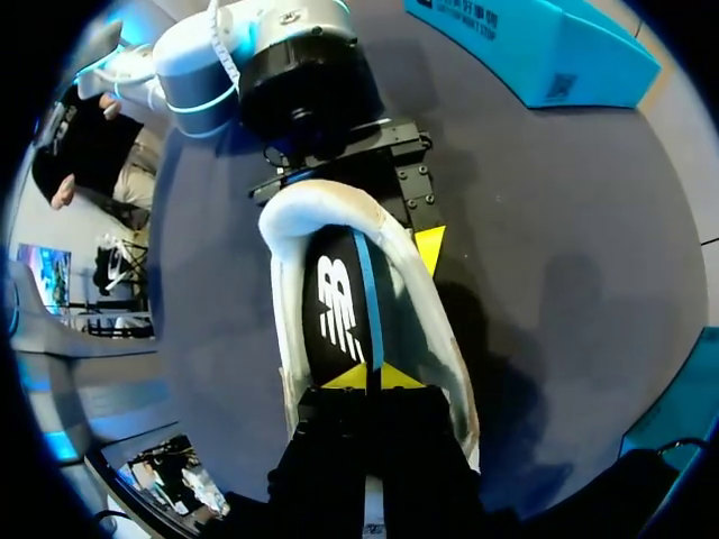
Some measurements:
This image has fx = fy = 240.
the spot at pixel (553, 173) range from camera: 16.4 centimeters
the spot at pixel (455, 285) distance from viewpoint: 17.9 centimeters
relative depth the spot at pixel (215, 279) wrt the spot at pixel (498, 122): 5.8 centimeters
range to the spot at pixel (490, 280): 17.3 centimeters
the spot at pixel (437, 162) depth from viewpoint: 19.2 centimeters
